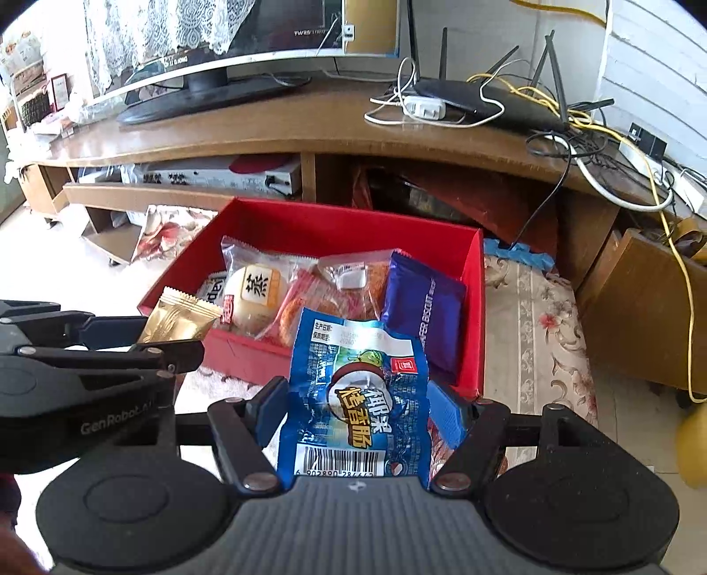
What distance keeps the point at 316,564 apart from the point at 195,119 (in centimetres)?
59.2

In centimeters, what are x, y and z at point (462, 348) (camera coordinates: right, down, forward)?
(8.7, 3.4, 26.0)

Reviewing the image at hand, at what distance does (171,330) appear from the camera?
0.558 ft

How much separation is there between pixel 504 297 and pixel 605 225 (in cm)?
21.8

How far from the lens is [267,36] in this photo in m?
0.40

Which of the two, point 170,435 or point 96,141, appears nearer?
point 170,435

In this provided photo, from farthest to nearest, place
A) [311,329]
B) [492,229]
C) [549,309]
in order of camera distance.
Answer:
[492,229]
[549,309]
[311,329]

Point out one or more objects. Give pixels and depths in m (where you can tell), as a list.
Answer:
- blue snack packet (358, 398): 0.130 m
- gold packet (181, 321): 0.174 m
- monitor (212, 58)
- purple wafer biscuit pack (420, 319): 0.257 m

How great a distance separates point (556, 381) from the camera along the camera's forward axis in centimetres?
26.1

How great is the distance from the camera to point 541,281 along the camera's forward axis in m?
0.33

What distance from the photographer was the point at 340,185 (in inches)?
17.24

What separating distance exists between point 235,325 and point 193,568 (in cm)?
22.8

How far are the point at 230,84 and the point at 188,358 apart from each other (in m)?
0.69

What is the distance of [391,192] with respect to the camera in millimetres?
434

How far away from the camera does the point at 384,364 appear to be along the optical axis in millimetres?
142

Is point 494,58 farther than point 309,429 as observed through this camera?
Yes

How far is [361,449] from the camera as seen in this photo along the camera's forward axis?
0.387ft

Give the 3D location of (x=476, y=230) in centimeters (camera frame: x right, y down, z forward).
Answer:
(11.7, -7.6, 30.3)
